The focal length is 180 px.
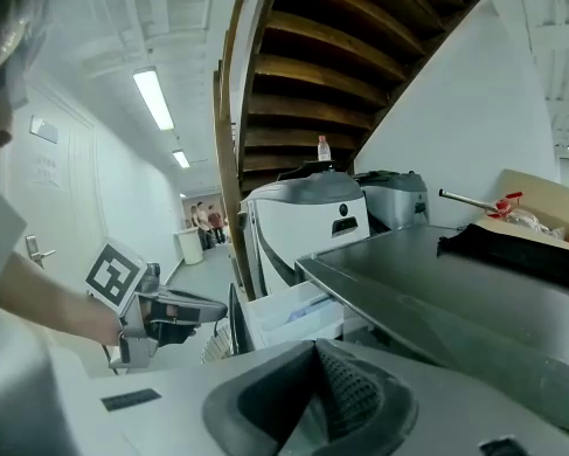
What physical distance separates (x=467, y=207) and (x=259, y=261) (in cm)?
150.4

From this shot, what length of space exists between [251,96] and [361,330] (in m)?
1.435

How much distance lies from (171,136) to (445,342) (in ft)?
13.641

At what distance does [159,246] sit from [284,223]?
136.36 inches

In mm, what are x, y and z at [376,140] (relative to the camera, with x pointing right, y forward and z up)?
(861, 1519, 884)

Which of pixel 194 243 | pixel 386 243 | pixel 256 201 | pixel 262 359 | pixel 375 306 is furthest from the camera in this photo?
pixel 194 243

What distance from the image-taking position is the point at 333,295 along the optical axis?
22.8cm

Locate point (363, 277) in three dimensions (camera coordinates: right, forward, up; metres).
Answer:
(0.124, 0.252, -0.078)

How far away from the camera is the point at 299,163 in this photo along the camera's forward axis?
178.4 cm

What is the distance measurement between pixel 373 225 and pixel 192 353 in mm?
1869

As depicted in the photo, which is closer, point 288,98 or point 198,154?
point 288,98

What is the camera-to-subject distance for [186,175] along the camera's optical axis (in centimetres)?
448.1

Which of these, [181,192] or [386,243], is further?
[181,192]

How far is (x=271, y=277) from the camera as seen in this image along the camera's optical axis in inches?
31.77

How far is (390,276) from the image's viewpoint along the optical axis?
9.37 inches

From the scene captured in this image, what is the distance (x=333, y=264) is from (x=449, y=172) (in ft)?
4.641

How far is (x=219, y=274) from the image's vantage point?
3004 millimetres

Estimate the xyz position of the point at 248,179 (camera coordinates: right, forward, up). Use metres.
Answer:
(-0.364, 1.780, 0.482)

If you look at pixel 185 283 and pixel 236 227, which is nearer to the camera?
pixel 236 227

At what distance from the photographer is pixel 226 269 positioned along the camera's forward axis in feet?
10.373

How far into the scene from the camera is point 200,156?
4.363 metres

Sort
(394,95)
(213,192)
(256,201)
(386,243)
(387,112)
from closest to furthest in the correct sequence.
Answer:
(386,243) < (256,201) < (394,95) < (387,112) < (213,192)

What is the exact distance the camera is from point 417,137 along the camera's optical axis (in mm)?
1151
